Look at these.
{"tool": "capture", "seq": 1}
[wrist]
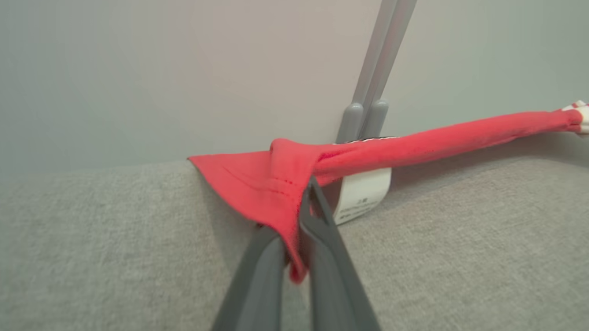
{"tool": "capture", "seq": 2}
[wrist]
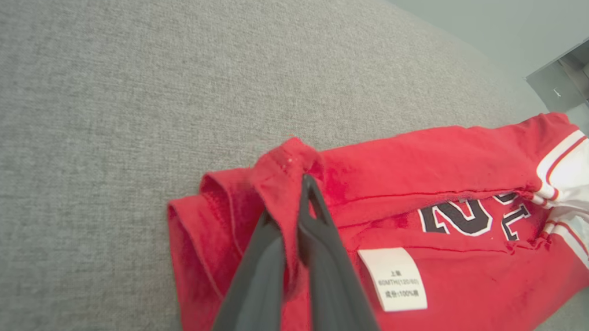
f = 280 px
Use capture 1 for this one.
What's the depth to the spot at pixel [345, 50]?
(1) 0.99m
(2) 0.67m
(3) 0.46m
(3)
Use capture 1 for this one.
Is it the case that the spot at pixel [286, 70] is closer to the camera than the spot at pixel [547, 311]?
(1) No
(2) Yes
(1)
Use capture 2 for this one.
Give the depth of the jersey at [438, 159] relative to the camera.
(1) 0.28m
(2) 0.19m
(2)
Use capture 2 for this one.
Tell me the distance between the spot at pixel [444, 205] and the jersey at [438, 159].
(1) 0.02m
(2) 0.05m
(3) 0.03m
(3)
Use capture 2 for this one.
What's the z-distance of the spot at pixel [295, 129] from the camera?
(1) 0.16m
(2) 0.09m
(1)
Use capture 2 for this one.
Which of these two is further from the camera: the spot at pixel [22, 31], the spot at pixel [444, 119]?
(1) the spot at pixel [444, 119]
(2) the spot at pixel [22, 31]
(1)
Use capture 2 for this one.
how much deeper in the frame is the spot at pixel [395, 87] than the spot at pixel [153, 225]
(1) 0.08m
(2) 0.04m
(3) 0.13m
(3)
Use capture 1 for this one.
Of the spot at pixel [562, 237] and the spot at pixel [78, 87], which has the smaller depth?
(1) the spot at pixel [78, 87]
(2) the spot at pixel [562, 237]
(2)
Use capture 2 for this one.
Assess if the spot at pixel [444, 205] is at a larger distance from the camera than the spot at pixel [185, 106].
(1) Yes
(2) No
(1)
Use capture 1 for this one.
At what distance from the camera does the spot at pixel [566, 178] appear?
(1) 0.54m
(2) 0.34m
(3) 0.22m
(3)
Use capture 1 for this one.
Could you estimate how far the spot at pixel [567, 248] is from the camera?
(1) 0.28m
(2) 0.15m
(2)
